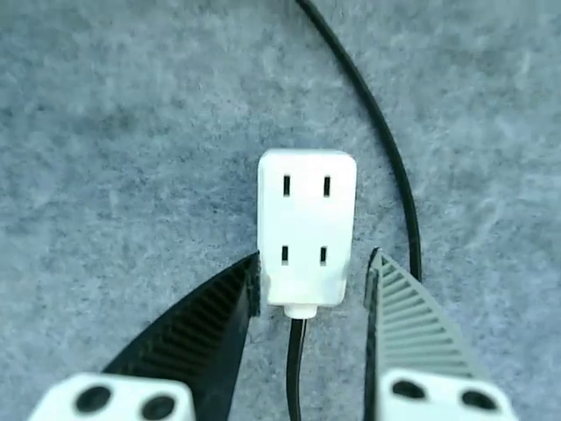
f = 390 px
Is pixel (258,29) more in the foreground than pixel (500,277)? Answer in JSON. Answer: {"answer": true}
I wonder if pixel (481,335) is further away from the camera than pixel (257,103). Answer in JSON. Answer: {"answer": true}
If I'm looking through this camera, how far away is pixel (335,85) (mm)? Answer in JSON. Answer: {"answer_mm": 128}
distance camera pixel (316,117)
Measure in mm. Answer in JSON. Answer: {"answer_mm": 130}
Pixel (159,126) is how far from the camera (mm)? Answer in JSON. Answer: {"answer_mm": 131}
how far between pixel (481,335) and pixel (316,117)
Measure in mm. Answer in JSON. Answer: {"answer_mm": 103}
